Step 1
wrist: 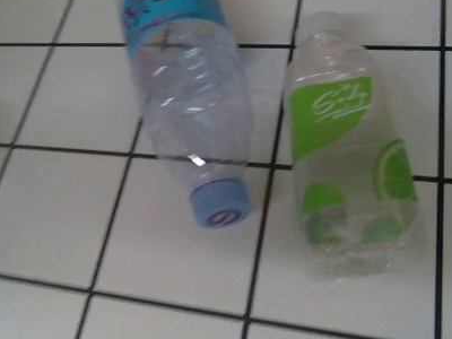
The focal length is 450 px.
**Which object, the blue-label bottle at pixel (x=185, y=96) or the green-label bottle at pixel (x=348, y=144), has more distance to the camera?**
Comparing how far the blue-label bottle at pixel (x=185, y=96) and the green-label bottle at pixel (x=348, y=144) are from the camera, the farther is the blue-label bottle.

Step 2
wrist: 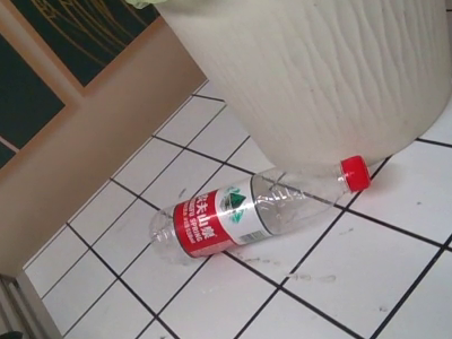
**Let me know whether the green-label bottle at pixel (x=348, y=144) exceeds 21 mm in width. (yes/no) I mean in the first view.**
Yes

